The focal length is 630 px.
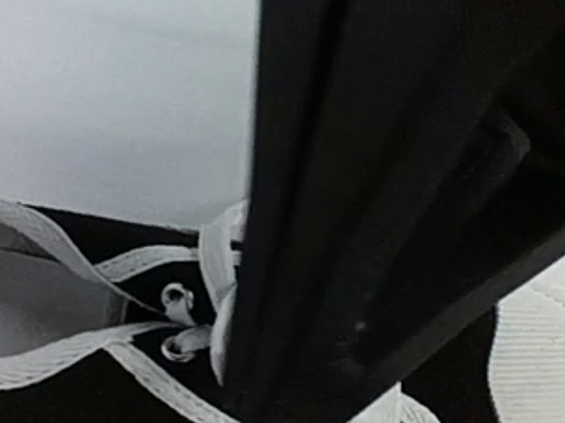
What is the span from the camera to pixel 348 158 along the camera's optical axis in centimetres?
6.5

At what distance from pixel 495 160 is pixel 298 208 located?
0.122ft

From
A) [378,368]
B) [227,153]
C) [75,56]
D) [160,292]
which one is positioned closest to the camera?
[378,368]

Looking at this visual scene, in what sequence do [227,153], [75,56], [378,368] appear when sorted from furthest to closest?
[75,56], [227,153], [378,368]

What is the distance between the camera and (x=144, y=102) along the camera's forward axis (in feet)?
0.899

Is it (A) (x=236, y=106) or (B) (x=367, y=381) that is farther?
(A) (x=236, y=106)

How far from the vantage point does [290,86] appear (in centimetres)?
7.2

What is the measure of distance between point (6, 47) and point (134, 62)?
0.070 meters

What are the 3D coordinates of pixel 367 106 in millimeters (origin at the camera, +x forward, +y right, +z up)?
(62, 8, 10)

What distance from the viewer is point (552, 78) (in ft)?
0.239

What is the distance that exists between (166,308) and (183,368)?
1.5cm

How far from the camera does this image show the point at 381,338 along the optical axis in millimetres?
88

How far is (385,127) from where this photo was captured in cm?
6.1

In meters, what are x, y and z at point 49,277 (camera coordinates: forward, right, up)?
(0.181, -0.070, -0.021)

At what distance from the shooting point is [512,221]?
0.088m

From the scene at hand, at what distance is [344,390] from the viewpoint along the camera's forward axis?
87 mm

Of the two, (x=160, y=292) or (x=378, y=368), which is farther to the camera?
(x=160, y=292)

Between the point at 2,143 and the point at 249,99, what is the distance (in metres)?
0.112

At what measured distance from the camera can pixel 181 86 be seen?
0.282 metres

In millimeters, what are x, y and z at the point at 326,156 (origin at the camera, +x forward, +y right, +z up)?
(67, 5, 6)
